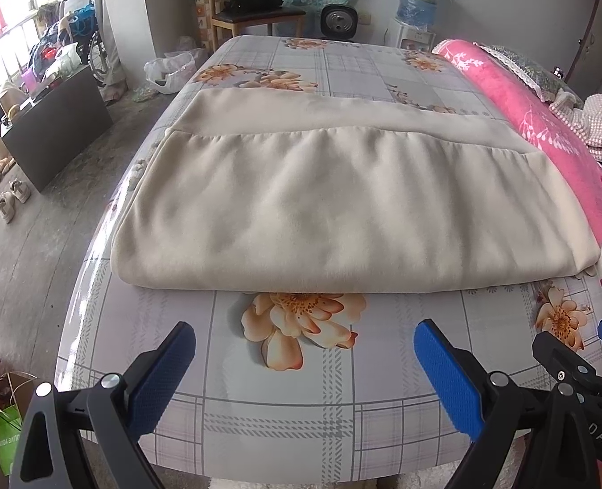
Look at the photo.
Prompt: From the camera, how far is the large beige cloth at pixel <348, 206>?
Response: 20.9 centimeters

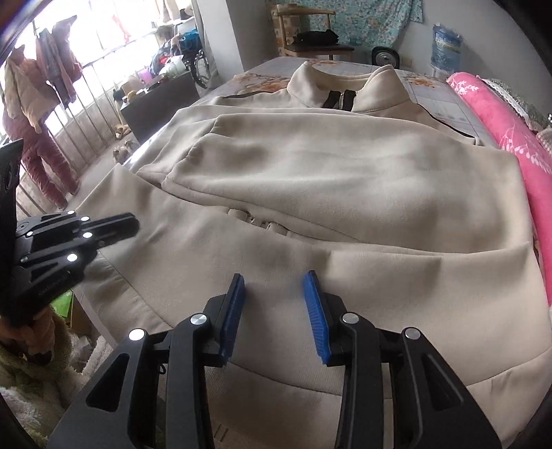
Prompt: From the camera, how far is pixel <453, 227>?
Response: 10.9 centimeters

